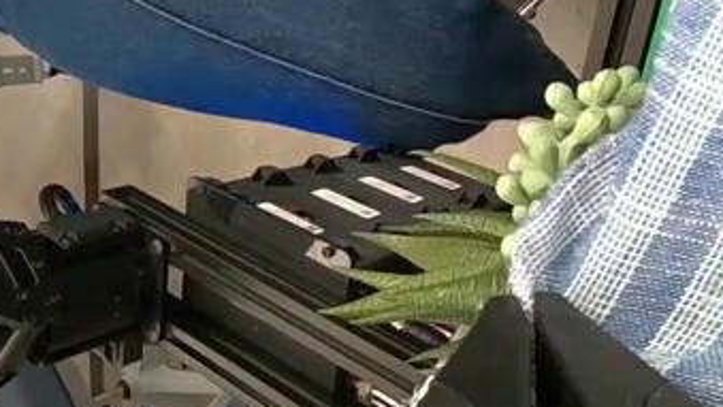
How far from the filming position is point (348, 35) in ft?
1.570

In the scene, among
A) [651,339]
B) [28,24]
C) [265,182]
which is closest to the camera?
[651,339]

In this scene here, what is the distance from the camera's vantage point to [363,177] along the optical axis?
447 millimetres

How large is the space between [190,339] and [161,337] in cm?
2.0

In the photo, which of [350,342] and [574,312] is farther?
[350,342]

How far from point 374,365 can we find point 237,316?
8.9cm

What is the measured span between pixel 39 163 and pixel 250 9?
175.7 centimetres

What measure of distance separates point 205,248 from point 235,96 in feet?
0.631

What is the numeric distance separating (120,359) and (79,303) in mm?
57

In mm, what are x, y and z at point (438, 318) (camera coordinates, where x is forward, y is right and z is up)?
(187, 21, -31)

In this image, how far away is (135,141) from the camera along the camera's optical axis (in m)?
1.750

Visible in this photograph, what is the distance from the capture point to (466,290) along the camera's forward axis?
0.603 feet

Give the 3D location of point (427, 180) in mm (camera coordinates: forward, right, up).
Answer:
(463, 45, 16)

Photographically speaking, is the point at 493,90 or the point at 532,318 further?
the point at 493,90

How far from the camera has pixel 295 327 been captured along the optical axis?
1.097 feet

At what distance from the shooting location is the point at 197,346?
38.5 centimetres

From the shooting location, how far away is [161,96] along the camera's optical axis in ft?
1.848

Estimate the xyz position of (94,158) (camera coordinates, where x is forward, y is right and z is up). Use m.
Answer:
(1.885, -0.672, 0.114)

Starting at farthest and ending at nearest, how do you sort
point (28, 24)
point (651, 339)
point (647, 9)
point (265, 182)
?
1. point (28, 24)
2. point (265, 182)
3. point (647, 9)
4. point (651, 339)

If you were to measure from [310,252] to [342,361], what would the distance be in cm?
5.9

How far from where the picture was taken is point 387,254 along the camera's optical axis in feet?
1.129

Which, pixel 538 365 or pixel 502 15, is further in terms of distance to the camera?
pixel 502 15

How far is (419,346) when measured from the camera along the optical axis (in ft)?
0.980
